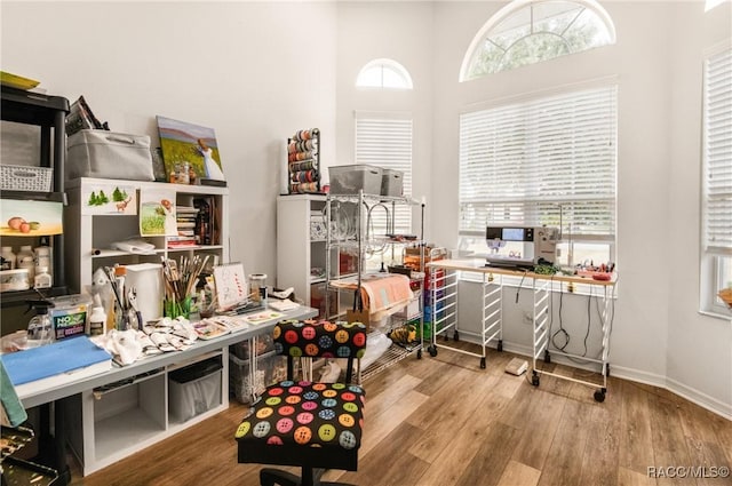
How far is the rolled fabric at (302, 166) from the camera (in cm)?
283.4
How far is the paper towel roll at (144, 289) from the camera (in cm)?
189.5
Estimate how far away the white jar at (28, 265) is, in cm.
163.3
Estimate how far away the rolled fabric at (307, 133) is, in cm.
281.1
